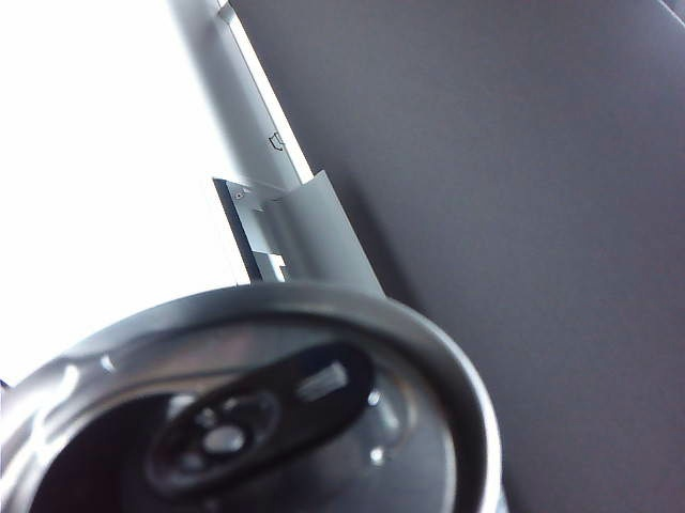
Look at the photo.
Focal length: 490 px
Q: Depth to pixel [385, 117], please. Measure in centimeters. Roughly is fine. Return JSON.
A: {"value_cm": 47}
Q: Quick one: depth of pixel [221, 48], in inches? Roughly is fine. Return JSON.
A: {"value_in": 23}
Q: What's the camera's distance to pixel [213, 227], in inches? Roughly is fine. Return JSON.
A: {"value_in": 15}
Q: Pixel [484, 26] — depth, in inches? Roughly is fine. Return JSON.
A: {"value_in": 17}
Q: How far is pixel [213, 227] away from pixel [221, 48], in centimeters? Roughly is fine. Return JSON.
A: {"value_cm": 31}
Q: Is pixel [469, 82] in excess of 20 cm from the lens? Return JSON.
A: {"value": true}
